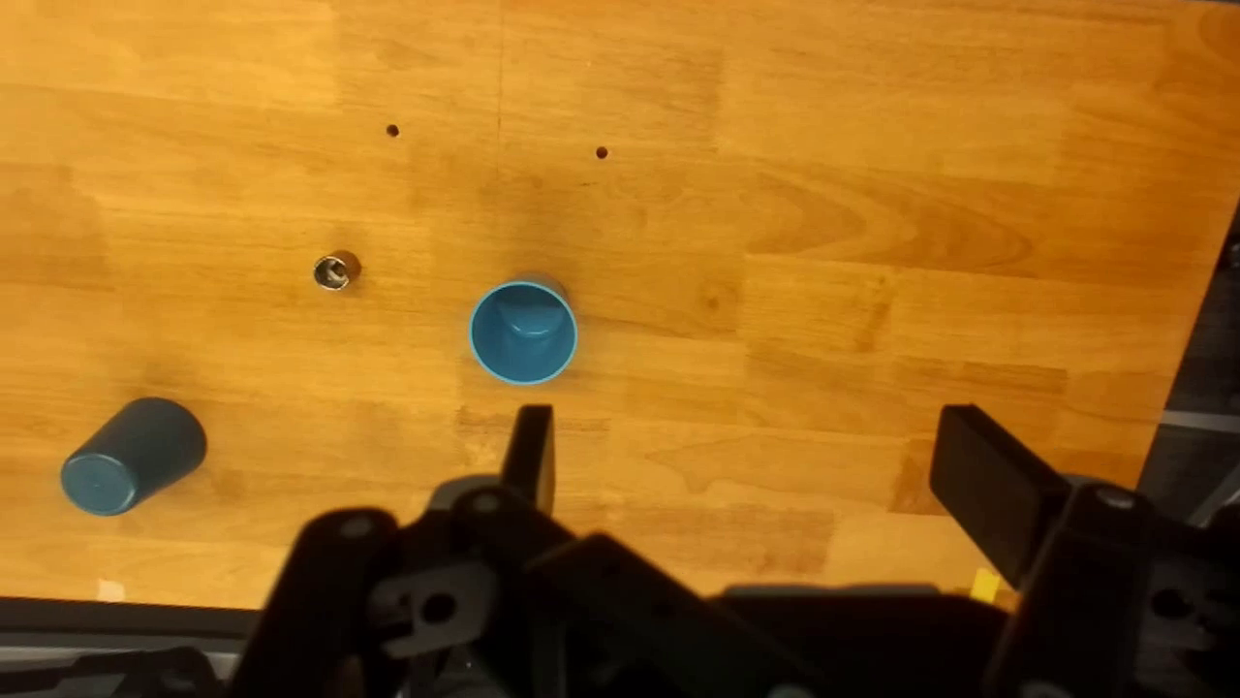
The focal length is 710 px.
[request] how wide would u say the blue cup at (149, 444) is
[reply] 7.0 centimetres
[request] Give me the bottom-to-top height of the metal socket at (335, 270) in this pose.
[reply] 5.8 centimetres
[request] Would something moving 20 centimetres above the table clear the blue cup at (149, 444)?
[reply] yes
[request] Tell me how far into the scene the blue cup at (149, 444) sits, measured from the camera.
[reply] 56.4 centimetres
